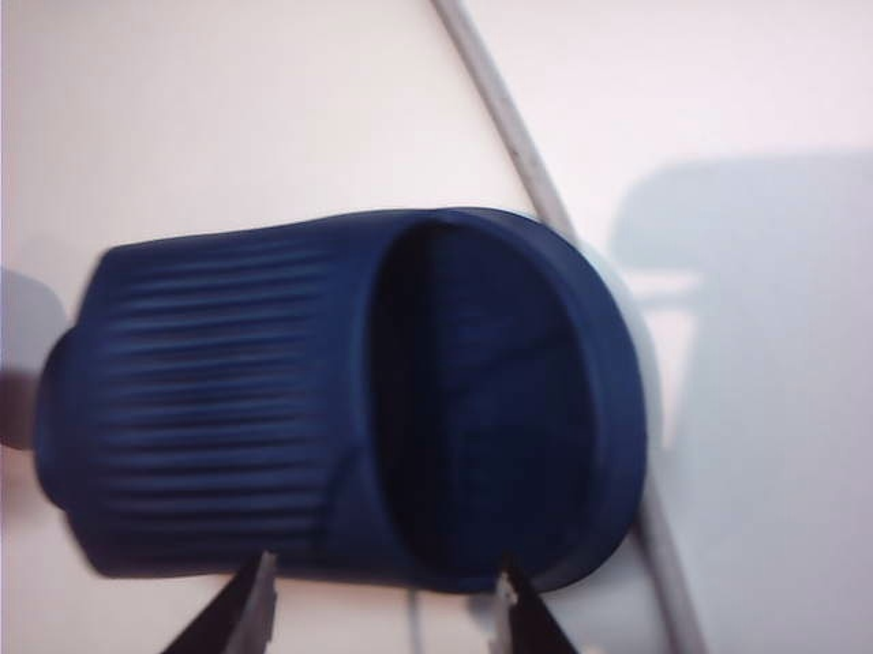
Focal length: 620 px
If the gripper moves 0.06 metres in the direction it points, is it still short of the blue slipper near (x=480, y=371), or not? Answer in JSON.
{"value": true}

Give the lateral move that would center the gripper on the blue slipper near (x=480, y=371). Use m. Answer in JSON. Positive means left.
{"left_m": -0.017}

